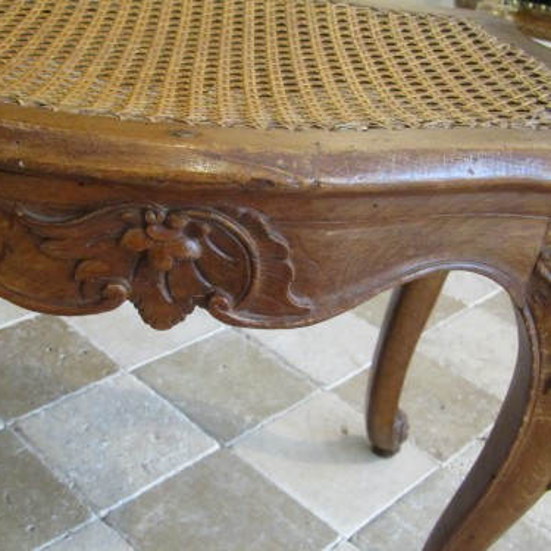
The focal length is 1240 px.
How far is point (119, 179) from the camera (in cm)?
75.7
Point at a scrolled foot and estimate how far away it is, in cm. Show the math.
Location: (395, 435)
Edges: (382, 456), (407, 416)
Size in pixels = sqrt((407 - 382)^2 + (456 - 416)^2) = 47 px
Real size: about 4.5 cm
Distance = focal length * real size / size in pixels = 1240 * 4.5 / 47 = 118.7 cm
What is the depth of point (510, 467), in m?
0.874
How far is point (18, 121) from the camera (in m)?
0.768
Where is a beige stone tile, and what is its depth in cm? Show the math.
Location: (115, 440)
Edges: (21, 431), (215, 443)
Size in pixels = sqrt((215 - 21)^2 + (443 - 431)^2) = 194 px
Real size: about 19.0 cm
Distance = focal length * real size / size in pixels = 1240 * 19.0 / 194 = 121.4 cm
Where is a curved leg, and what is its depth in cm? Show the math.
Location: (397, 360)
Edges: (375, 451), (418, 279)
Size in pixels = sqrt((418 - 375)^2 + (451 - 279)^2) = 177 px
Real size: about 16.2 cm
Distance = focal length * real size / size in pixels = 1240 * 16.2 / 177 = 113.5 cm
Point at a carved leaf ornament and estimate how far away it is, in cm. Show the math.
Location: (177, 260)
Edges: (24, 219), (309, 304)
Size in pixels = sqrt((309 - 24)^2 + (304 - 219)^2) = 297 px
Real size: about 19.0 cm
Distance = focal length * real size / size in pixels = 1240 * 19.0 / 297 = 79.3 cm
